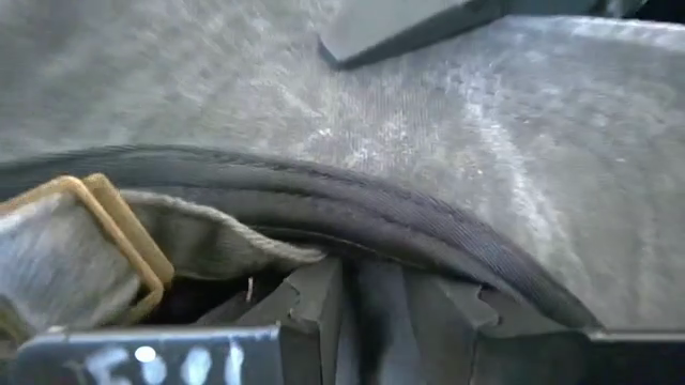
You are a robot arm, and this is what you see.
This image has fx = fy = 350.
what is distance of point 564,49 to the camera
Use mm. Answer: That's 131mm.
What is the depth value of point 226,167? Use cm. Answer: Estimated at 10.1cm.
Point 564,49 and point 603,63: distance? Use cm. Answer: Estimated: 1.5cm.
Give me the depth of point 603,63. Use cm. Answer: About 13.0cm from the camera.
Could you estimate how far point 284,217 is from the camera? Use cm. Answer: Its depth is about 9.6cm.
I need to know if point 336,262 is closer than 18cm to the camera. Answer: yep
